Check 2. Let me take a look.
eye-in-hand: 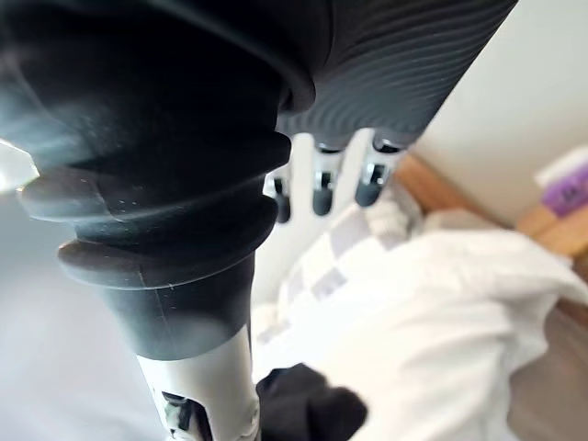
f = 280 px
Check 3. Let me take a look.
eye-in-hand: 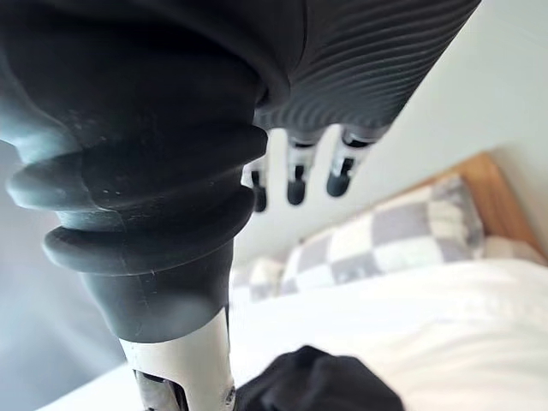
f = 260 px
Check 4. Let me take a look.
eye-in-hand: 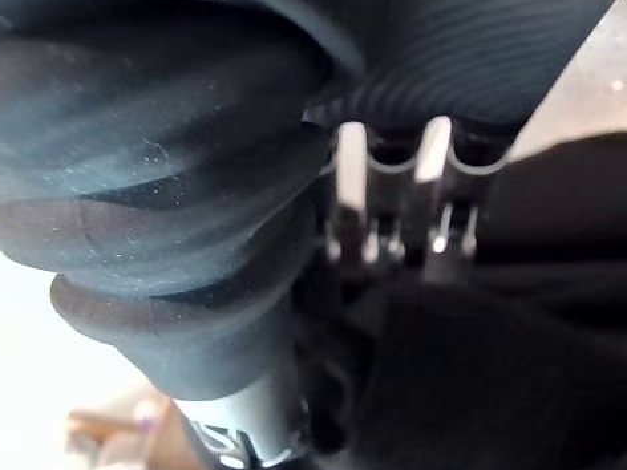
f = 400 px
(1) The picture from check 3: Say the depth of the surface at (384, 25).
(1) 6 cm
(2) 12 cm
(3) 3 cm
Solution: (1) 6 cm
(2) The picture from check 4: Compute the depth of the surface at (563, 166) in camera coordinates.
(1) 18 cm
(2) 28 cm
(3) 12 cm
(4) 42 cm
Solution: (1) 18 cm
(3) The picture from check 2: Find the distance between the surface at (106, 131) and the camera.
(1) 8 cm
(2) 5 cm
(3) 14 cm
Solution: (2) 5 cm
